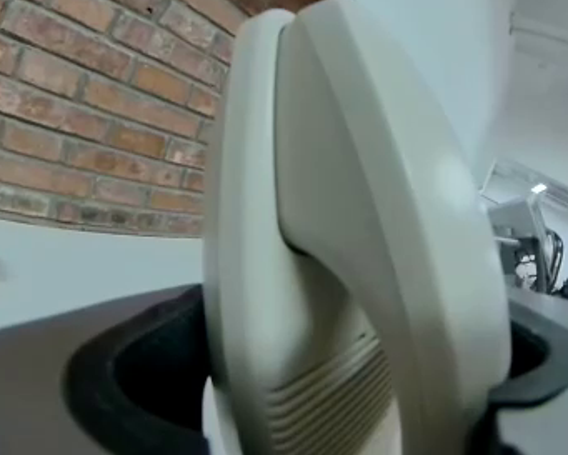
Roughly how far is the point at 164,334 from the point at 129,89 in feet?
1.511

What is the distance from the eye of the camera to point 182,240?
63.1 cm

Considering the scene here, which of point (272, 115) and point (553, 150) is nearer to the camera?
point (272, 115)

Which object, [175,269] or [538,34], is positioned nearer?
[175,269]

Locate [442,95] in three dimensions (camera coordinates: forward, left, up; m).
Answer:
(0.845, -0.680, 0.556)

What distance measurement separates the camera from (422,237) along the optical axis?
5.7 cm

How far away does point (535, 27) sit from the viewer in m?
0.959

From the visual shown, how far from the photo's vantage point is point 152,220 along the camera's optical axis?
56.6cm

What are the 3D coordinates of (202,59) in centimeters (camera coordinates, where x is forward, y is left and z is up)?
(41.5, 17.2, 31.1)

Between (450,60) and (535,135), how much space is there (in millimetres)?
2524

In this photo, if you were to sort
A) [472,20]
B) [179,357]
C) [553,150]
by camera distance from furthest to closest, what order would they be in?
[553,150] → [472,20] → [179,357]

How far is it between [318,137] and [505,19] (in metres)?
2.249

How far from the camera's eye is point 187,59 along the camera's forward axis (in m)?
0.400

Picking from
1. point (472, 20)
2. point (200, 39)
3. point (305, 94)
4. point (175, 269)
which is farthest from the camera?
point (472, 20)

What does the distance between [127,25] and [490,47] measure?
1.884 m

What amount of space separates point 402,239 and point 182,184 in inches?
22.48

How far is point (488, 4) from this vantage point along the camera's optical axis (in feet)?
2.239

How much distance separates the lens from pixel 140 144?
0.452 metres

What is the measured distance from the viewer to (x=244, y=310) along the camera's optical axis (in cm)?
8.5

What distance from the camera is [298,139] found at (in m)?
0.080

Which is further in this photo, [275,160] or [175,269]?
[175,269]

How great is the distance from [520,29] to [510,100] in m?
1.083

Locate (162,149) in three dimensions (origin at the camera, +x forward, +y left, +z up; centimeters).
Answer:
(48.4, 25.0, 14.7)
